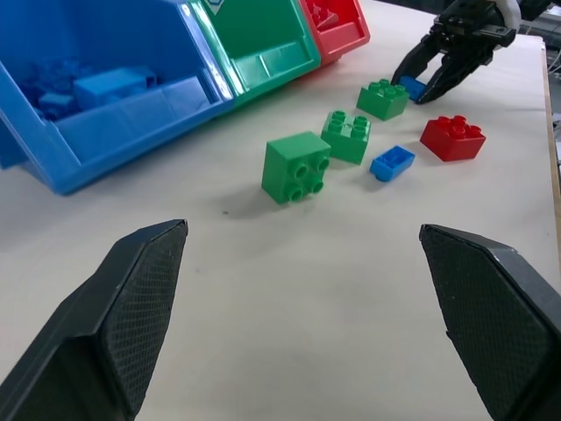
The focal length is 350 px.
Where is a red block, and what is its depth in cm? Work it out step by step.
Pixel: (454, 140)
Endpoints: (428, 121), (476, 154)
Size in pixels = sqrt((476 - 428)**2 + (154 - 121)**2) = 58 px
Physical size ~ 4.4 cm
Depth = focal length * physical size / size in pixels = 350 * 4.4 / 58 = 26.6 cm
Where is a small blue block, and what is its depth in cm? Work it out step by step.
Pixel: (394, 161)
Endpoints: (384, 152), (400, 173)
Size in pixels = sqrt((400 - 384)**2 + (173 - 152)**2) = 26 px
Physical size ~ 1.8 cm
Depth = focal length * physical size / size in pixels = 350 * 1.8 / 26 = 24.2 cm
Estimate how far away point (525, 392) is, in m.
0.061
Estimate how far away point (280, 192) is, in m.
0.189
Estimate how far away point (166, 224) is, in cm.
9.0
